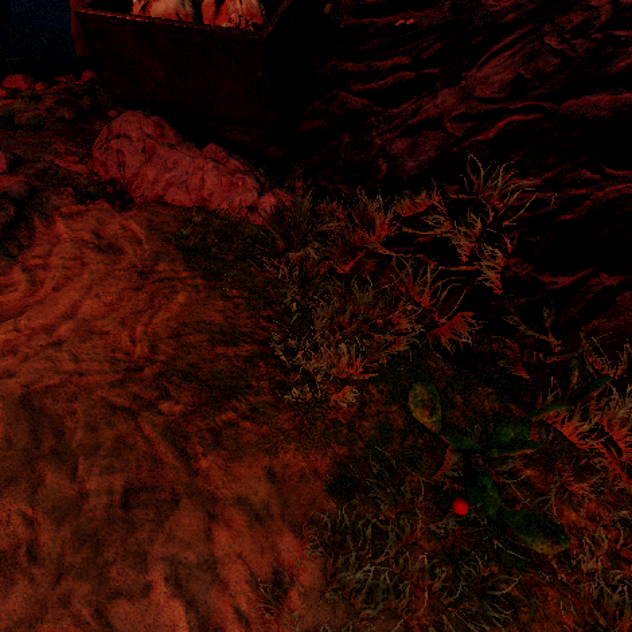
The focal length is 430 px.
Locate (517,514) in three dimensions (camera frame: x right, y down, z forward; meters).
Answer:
(0.66, 0.66, 1.51)

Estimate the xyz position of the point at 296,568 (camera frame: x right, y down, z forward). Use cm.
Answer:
(-7, 80, 139)

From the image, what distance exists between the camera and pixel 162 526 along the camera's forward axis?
4.73 ft

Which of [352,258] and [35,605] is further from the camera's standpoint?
[352,258]

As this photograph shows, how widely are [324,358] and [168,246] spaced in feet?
4.17

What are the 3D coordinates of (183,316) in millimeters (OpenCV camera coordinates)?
(-686, 1, 2157)

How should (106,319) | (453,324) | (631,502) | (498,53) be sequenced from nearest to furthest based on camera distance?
(631,502), (106,319), (453,324), (498,53)

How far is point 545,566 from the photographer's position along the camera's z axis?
1555mm

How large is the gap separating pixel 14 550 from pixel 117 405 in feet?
2.06

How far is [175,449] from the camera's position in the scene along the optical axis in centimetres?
167

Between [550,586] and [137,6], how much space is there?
3.95 metres

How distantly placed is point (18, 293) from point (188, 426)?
4.35 ft

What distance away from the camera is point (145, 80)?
3.14 m

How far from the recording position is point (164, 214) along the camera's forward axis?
9.59 feet

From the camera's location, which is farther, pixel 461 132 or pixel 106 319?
pixel 461 132

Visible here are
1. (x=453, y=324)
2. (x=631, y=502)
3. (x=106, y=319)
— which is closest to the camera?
(x=631, y=502)

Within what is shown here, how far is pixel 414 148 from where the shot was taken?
2.88 meters

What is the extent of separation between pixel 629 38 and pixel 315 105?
2075 millimetres

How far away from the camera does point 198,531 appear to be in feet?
4.71

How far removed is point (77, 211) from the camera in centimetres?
282

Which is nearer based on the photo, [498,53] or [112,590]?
[112,590]

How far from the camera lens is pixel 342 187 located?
3093mm

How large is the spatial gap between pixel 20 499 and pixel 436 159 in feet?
9.01
